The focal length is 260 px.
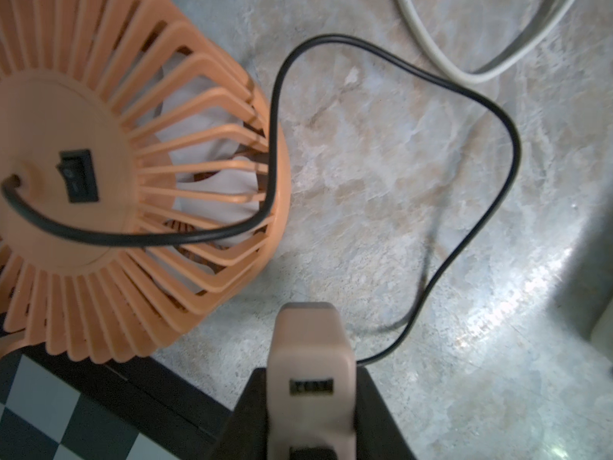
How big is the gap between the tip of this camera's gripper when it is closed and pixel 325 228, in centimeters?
6.7

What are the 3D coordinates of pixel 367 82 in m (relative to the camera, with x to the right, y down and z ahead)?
(0.029, -0.065, 0.121)

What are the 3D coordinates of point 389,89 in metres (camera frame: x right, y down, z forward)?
(0.039, -0.061, 0.120)

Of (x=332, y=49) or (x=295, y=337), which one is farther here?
(x=332, y=49)

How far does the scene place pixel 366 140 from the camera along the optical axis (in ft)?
0.412

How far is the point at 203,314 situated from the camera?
3.58 inches

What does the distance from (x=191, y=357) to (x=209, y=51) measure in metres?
0.155

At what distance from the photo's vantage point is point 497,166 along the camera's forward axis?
11.9 cm

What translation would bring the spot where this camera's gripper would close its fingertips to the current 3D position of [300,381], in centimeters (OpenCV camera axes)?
(-0.3, -1.4, -2.6)

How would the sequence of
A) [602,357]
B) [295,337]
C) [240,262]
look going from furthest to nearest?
[602,357], [240,262], [295,337]

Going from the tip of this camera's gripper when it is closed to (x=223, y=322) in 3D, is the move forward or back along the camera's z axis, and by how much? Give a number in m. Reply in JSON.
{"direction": "forward", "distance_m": 0.059}

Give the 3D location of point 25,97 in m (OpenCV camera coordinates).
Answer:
(-0.085, -0.038, 0.080)

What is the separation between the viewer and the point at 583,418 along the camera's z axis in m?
0.133

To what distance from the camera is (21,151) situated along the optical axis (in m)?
0.082

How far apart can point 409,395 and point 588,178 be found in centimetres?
13.4

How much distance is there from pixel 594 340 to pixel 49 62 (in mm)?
241

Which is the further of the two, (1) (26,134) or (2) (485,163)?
(2) (485,163)

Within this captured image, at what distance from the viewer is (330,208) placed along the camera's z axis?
0.133 m

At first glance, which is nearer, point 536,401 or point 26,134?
point 26,134

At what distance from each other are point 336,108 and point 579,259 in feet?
0.444

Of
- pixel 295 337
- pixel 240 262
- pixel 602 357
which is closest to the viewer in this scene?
pixel 295 337

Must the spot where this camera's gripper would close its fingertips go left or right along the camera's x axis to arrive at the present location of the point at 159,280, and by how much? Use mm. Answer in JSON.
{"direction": "left", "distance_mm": 50}

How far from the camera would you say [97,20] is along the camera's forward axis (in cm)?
7.5

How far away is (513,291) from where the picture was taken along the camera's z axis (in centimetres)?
12.7

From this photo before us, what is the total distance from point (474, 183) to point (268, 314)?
0.124m

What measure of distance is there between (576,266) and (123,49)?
7.79 inches

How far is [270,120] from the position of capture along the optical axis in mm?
100
